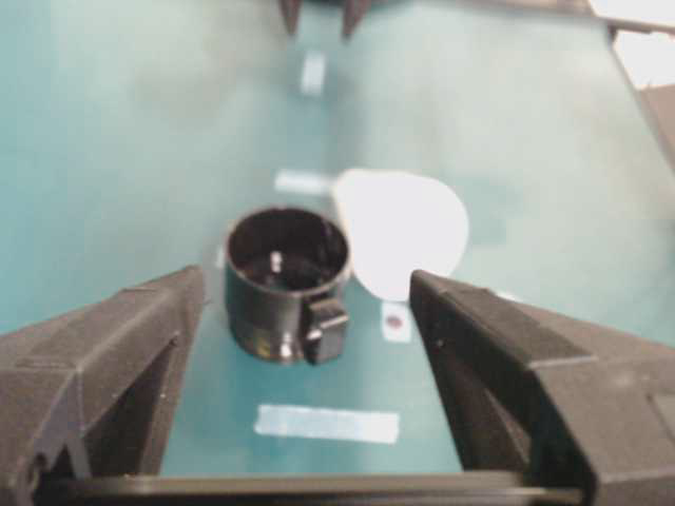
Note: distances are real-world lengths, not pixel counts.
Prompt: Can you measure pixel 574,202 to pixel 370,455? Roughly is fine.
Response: 12 in.

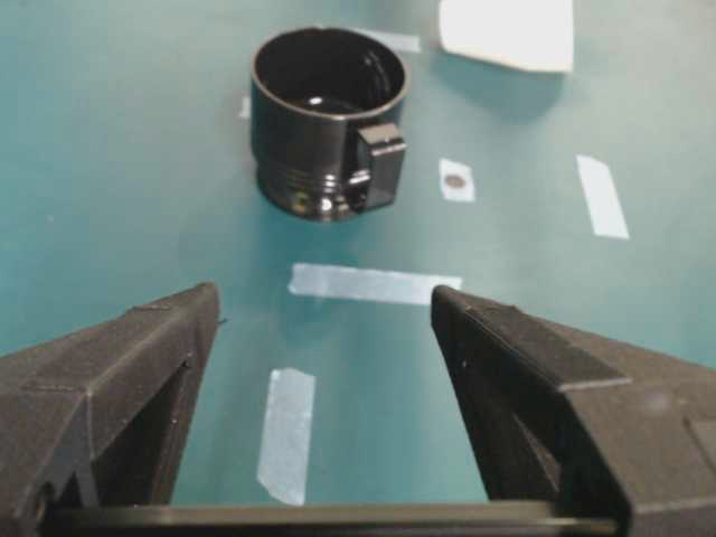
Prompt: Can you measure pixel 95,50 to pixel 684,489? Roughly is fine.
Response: 17 in.

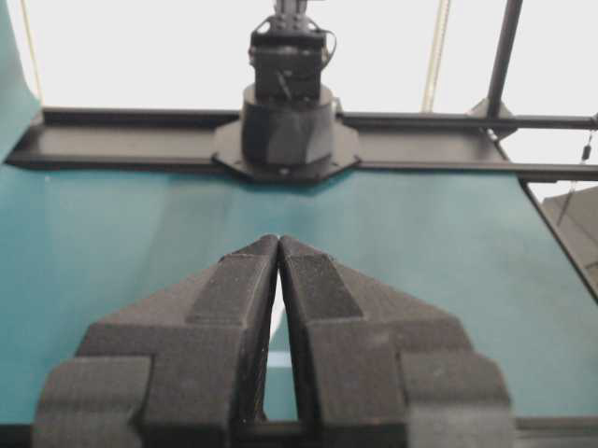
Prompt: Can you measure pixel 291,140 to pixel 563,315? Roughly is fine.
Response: 16 in.

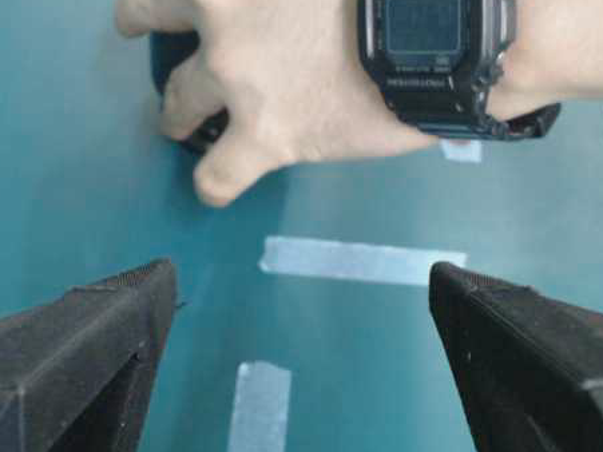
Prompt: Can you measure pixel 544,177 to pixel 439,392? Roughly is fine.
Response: 5 in.

